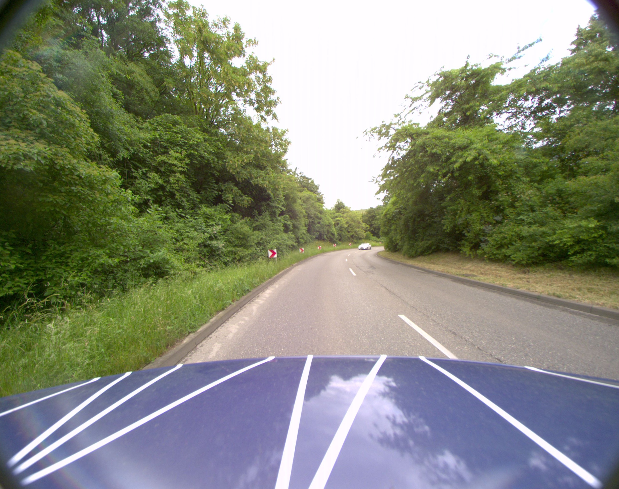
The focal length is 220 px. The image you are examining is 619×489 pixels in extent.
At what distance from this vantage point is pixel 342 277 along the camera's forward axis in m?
10.9

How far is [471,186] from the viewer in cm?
998

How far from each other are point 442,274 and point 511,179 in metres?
4.83

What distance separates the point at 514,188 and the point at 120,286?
14136mm

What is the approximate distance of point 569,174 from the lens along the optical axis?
30.2 ft

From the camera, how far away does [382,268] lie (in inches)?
537

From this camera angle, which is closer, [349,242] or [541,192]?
[541,192]

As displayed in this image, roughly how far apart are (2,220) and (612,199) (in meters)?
12.6

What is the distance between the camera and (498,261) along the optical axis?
9.16 m

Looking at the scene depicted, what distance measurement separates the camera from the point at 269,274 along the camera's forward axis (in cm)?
974

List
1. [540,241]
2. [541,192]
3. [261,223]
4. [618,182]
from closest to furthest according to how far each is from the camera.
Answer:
[618,182], [540,241], [541,192], [261,223]

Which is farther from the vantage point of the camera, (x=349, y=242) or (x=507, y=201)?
(x=349, y=242)

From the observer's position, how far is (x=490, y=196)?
10402 millimetres

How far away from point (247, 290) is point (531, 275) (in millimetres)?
9466

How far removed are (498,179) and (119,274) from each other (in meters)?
13.5

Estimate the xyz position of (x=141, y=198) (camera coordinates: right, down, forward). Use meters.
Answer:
(-5.76, -1.64, 7.41)

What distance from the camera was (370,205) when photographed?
78.1m

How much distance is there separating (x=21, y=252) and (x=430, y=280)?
11.6 meters

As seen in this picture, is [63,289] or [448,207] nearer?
[63,289]

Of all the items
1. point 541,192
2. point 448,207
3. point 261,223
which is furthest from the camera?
point 261,223

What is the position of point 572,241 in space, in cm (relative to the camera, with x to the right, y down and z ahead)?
(775, -17, 643)

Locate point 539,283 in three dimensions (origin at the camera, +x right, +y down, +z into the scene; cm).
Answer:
(729, 117, 694)

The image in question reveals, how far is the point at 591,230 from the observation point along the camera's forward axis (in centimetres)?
567
